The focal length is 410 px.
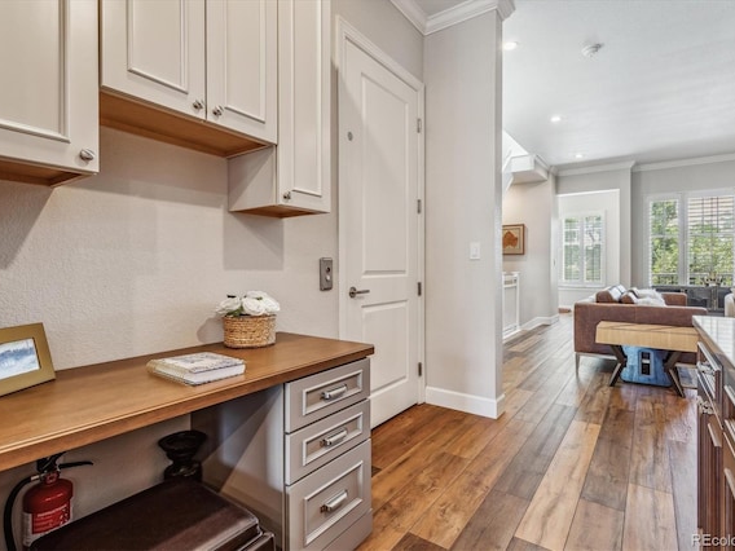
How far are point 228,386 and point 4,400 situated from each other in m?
0.50

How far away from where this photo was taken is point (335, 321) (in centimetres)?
228

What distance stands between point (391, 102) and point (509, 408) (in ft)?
7.63

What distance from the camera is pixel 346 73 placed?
92.0 inches

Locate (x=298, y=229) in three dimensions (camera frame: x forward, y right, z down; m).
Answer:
(2.06, -0.35, -0.23)

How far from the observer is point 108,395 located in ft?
3.26

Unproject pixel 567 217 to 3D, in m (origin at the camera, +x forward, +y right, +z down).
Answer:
(9.42, 4.55, -1.31)

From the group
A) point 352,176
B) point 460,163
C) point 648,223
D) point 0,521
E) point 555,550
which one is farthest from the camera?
point 648,223

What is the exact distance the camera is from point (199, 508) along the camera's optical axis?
1092 millimetres

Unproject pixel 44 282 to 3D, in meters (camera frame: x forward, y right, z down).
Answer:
(1.20, -0.96, 0.02)

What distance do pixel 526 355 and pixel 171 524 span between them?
4.55m

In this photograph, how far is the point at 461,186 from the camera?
2.94 metres

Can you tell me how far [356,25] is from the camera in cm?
243

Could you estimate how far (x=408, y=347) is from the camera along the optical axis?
115 inches

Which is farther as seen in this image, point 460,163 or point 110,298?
point 460,163

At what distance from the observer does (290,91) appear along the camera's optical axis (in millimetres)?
1565

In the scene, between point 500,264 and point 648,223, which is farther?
point 648,223

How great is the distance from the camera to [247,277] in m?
1.79

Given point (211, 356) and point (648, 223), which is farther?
point (648, 223)

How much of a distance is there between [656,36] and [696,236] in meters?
5.66

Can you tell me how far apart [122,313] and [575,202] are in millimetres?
9899

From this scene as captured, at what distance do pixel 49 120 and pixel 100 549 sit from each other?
3.27 ft

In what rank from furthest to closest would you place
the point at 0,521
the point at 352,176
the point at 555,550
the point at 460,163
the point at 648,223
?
the point at 648,223 > the point at 460,163 > the point at 352,176 > the point at 555,550 > the point at 0,521
